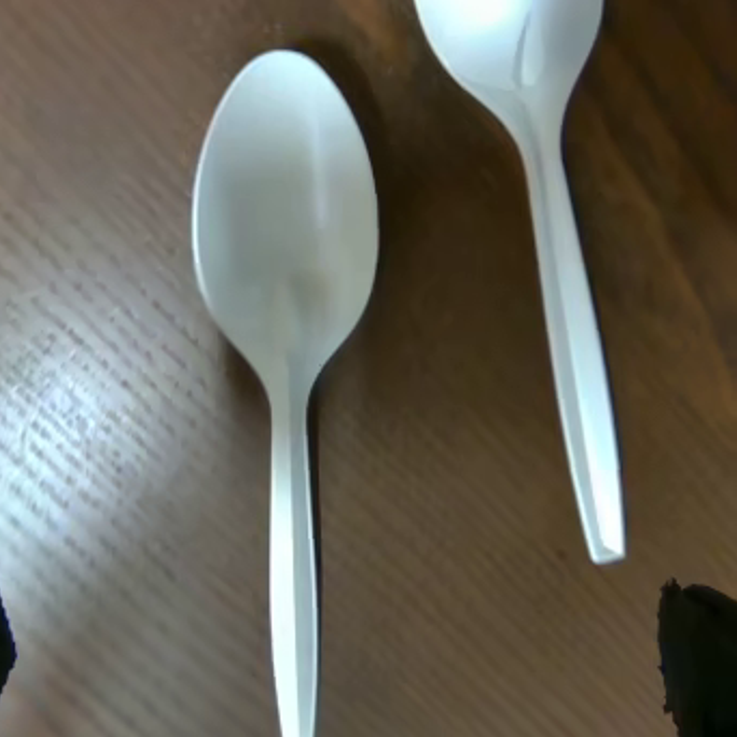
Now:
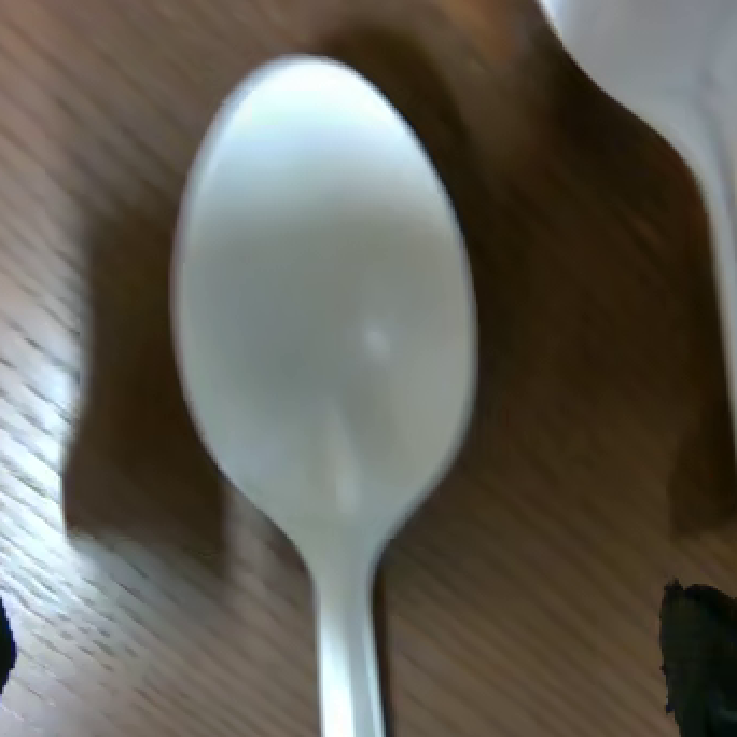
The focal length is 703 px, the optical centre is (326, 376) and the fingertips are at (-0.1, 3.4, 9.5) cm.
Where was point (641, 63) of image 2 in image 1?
[482, 72]
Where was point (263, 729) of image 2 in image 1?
[225, 533]
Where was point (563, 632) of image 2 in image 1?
[434, 455]
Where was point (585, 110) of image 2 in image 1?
[451, 100]
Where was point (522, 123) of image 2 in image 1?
[413, 105]
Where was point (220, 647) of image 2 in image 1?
[200, 468]
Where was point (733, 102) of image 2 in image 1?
[535, 98]
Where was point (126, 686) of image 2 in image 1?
[128, 498]
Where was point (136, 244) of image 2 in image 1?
[163, 169]
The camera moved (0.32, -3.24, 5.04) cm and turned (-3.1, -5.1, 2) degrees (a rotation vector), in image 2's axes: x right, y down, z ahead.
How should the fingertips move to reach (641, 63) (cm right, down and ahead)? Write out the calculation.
Match in image 1: (482, 72)
Lens distortion: small
Corrected for the turn = (482, 72) rotated by (3.1, 5.1, -2) degrees = (542, 11)
Disparity in x = 542 - 641 = -99 px
Pixels from centre = 542 - 326 = 216 px
Depth = (focal length × move right - pixels from centre × move ahead) / disparity = (703 × 0.32 - 216 × 5.04) / (-99) = (224.96 - 1088.64) / (-99) = -863.68 / (-99) = 8.7 cm
Right of the camera = (x - centre x) × depth / focal length = (641 - 326) × 8.7 / 703 = 3.9 cm
Down from the camera = (y - centre y) × depth / focal length = (63 - 376) × 8.7 / 703 = -3.9 cm
From the fingertips = (right, down, depth) - fingertips = (3.9, -3.9, 8.7) - (-0.1, 3.4, 9.5) = (4.0, -7.3, -0.8) cm
Would closing now pinch that exact spot? no
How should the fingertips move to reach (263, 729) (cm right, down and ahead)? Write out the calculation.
Match in image 1: (225, 533)
Lens distortion: small
Corrected for the turn = (225, 533) rotated by (3.1, 5.1, -2) degrees = (294, 495)
Disparity in y = 495 - 729 = -234 px
Pixels from centre = 495 - 376 = 119 px
Depth = (focal length × move down - pixels from centre × move ahead) / disparity = (703 × (-3.24) - 119 × 5.04) / (-234) = (-2277.72 - 599.76) / (-234) = -2877.48 / (-234) = 12.3 cm
Right of the camera = (x - centre x) × depth / focal length = (263 - 326) × 12.3 / 703 = -1.1 cm
Down from the camera = (y - centre y) × depth / focal length = (729 - 376) × 12.3 / 703 = 6.2 cm
From the fingertips = (right, down, depth) - fingertips = (-1.1, 6.2, 12.3) - (-0.1, 3.4, 9.5) = (-1.0, 2.8, 2.8) cm
Would closing now pinch that exact spot? no
